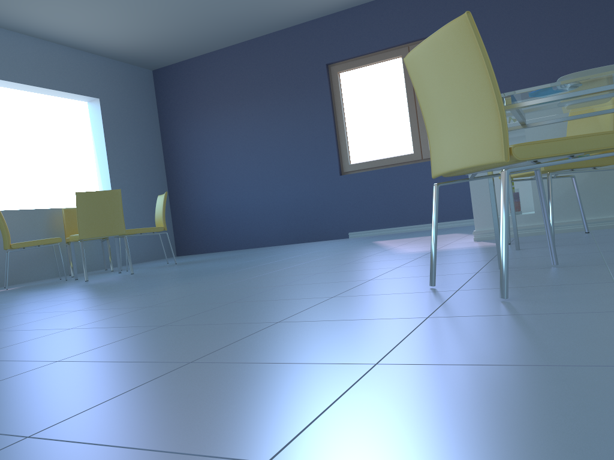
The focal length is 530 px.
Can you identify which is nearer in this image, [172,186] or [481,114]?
[481,114]

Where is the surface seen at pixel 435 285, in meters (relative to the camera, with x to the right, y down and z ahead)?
(0.40, 0.17, 1.66)

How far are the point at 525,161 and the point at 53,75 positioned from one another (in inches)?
221

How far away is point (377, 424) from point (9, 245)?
4544mm

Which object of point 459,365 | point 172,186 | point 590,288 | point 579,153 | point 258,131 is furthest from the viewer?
point 172,186

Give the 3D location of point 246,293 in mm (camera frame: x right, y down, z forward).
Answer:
(-235, 247, 2074)

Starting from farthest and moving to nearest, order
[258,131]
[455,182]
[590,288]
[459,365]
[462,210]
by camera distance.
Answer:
1. [258,131]
2. [462,210]
3. [455,182]
4. [590,288]
5. [459,365]

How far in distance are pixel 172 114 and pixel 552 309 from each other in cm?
651

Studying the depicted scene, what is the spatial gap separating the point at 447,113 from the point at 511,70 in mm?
4175

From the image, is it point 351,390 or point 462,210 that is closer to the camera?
point 351,390

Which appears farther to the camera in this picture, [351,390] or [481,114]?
[481,114]

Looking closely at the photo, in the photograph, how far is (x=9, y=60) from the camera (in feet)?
17.2

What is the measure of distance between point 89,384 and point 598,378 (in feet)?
2.75

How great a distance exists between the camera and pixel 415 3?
5480 mm

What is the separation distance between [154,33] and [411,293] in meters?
5.24

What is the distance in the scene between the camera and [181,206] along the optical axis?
7015 millimetres

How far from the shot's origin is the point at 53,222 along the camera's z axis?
5490 millimetres

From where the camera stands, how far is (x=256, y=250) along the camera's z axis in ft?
19.7

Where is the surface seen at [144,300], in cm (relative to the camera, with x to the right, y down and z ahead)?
(-69, 30, 225)

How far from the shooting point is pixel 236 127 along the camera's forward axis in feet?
21.5

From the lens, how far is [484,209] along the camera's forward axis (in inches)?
127

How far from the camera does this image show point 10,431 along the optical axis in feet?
2.53

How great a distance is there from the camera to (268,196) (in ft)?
21.1
